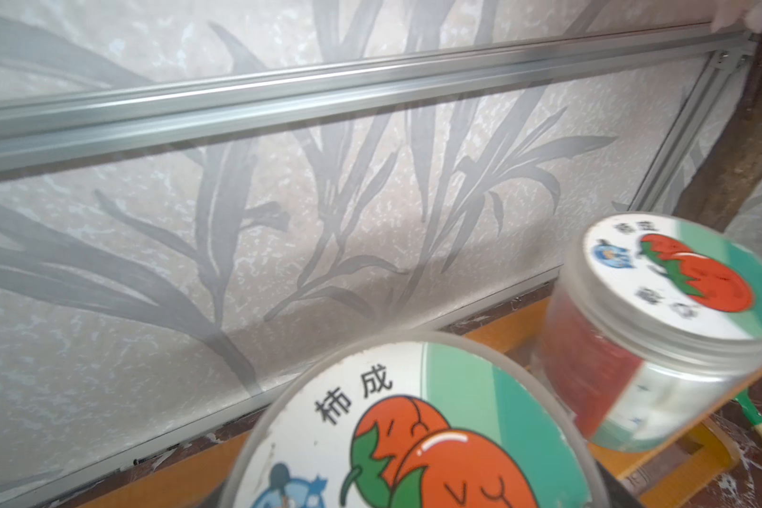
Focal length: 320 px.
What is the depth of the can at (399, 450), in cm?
7.4
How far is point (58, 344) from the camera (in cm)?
32.3
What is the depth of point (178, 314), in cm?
36.5
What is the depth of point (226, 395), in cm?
47.9
